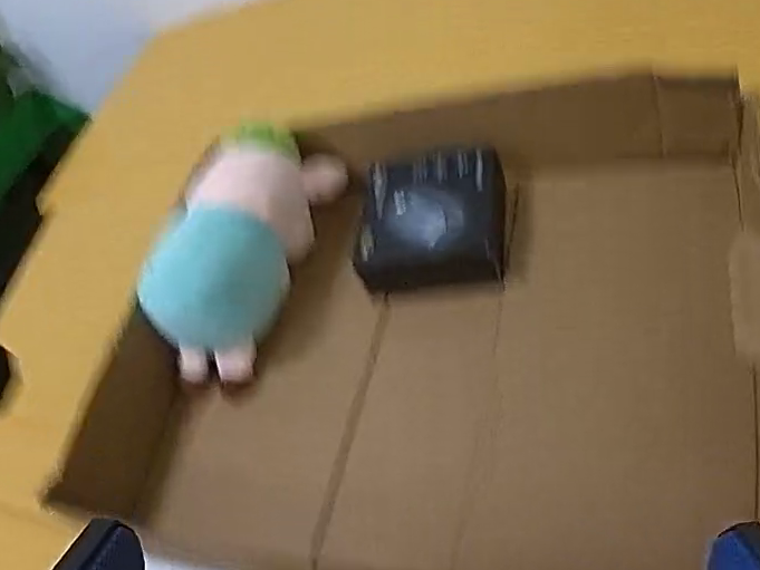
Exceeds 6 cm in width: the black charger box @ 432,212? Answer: yep
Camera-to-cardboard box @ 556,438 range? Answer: It's 40.0 cm away.
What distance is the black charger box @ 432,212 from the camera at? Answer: Around 47.7 cm.
